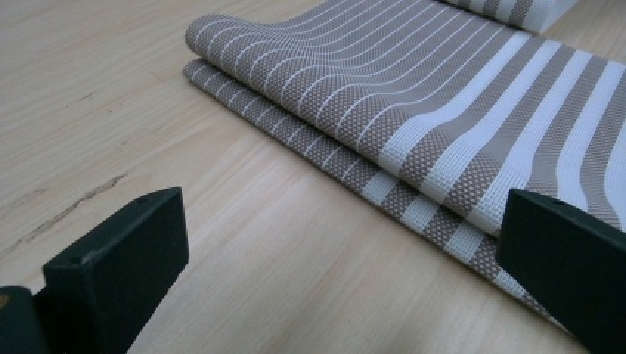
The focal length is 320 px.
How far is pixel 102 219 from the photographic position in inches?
6.27

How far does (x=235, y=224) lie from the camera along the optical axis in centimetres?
15.8

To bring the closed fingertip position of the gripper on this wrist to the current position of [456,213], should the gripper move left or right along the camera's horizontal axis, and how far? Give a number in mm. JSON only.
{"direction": "right", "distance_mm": 54}

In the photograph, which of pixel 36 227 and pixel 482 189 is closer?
pixel 482 189

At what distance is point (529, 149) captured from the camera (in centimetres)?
18.3

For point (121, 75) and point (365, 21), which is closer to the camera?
point (121, 75)

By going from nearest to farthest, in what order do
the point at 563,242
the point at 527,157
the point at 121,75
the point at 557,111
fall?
the point at 563,242 < the point at 527,157 < the point at 557,111 < the point at 121,75

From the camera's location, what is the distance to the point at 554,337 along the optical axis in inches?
5.03

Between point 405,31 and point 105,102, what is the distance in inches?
9.22

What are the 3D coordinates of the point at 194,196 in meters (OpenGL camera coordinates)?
(-0.062, -0.011, -0.167)

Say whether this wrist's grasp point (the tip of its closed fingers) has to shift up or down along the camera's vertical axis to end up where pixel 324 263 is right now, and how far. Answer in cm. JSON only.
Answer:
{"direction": "down", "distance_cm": 3.3}

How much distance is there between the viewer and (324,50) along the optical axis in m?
0.238

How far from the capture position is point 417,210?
0.151m

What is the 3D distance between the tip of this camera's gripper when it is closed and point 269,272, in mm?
56

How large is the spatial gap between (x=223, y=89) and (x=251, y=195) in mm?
80

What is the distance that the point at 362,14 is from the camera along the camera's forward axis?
28.3 centimetres

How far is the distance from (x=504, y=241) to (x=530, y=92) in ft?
0.606

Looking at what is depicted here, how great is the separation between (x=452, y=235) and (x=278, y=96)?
0.113 meters

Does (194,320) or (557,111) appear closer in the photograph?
(194,320)

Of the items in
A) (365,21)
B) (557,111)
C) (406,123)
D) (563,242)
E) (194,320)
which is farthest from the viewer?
(365,21)

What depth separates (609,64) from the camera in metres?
0.239

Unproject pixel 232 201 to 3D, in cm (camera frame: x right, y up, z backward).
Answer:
(-4.1, -1.3, -16.6)

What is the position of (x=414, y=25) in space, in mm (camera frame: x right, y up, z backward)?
(88, 129, -272)

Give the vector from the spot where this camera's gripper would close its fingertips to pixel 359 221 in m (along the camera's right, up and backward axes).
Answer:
(0.013, -0.016, -0.047)

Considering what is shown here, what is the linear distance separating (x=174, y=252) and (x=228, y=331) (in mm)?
68

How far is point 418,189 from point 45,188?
19.4 cm

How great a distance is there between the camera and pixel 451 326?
0.130 m
